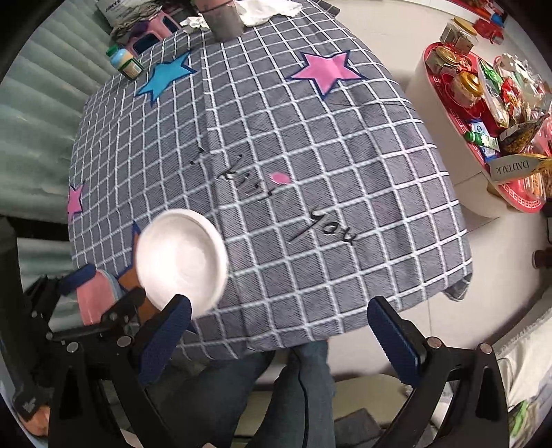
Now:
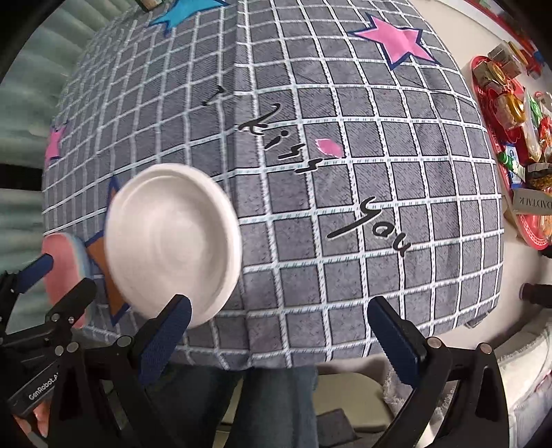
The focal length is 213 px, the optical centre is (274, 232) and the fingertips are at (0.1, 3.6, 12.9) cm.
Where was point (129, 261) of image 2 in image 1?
[156, 283]
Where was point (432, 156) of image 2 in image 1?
[364, 161]
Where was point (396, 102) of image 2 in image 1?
[328, 127]
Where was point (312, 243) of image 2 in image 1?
[279, 248]
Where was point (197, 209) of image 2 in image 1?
[197, 237]
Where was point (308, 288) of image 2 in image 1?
[282, 281]
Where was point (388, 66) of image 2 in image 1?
[320, 98]
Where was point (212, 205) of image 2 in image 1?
[206, 233]
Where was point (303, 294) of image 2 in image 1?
[279, 286]
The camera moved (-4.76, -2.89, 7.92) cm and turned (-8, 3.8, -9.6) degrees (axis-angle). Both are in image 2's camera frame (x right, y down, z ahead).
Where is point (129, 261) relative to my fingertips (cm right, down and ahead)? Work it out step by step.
Match in image 1: (156, 283)
Lens distortion: large, but it has little effect on this depth
Corrected for the turn = (156, 283) rotated by (8, -3.8, 9.6) degrees = (134, 232)
Shift in y = 232 - 261 = -29 px
Pixels from centre = 232 - 232 = 0 px
Depth = (focal length × move down - pixels from centre × move ahead) / shift = (213 × (-2.89) - 0 × 7.92) / (-29) = (-615.57 - 0) / (-29) = -615.57 / (-29) = 21.2 cm
Right of the camera ≈ -17.7 cm
Down from the camera ≈ 3.6 cm
Offset = (right, down, depth) - fingertips = (-17.7, 3.6, 21.2) - (0.1, 3.6, 12.9) = (-17.8, 0.0, 8.3) cm
Would closing now pinch that exact spot? no
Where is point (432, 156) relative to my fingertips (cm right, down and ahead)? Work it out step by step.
Match in image 1: (364, 161)
Lens distortion: too large to triangulate
Depth ≈ 16.9 cm
Right of the camera ≈ 16.8 cm
Down from the camera ≈ -8.1 cm
Offset = (right, down, depth) - fingertips = (16.8, -8.1, 16.9) - (0.1, 3.6, 12.9) = (16.7, -11.7, 4.0) cm
Would closing now pinch that exact spot? no
